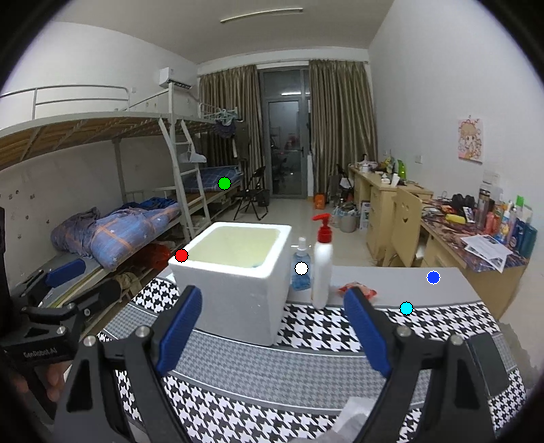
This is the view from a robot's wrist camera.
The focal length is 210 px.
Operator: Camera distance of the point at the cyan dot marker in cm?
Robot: 37.2
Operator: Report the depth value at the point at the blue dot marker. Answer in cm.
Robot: 45.3
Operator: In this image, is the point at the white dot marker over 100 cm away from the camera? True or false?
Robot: False
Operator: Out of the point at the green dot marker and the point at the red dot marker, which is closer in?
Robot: point at the red dot marker
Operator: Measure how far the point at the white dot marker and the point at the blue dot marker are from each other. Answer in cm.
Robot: 39.5
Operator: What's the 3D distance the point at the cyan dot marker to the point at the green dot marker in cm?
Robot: 319.7
